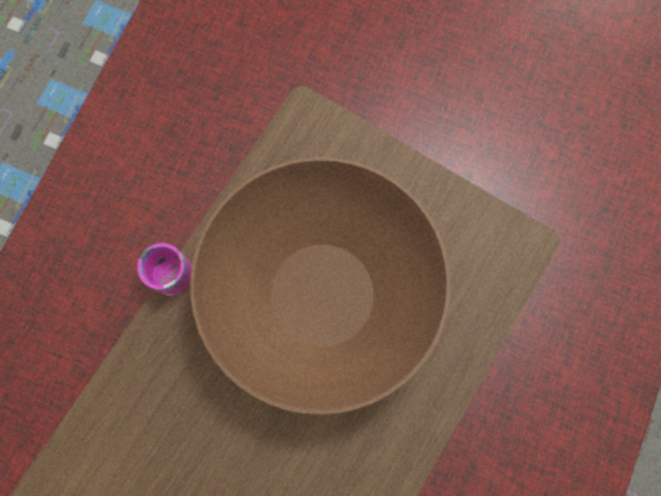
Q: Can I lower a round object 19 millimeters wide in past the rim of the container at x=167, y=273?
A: Yes.
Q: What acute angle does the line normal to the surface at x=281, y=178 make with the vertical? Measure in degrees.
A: 73
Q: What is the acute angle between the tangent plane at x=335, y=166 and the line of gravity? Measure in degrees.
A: 10
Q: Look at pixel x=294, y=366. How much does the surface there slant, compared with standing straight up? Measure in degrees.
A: 47
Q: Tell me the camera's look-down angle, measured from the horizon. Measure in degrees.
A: 77
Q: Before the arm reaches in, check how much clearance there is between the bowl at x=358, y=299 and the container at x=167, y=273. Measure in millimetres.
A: 30
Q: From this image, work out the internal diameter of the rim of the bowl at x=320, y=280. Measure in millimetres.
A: 224
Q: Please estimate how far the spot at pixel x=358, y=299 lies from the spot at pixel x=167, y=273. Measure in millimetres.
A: 197
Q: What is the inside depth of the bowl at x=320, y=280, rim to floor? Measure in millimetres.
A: 87
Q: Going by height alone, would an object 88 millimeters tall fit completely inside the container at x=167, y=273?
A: No.
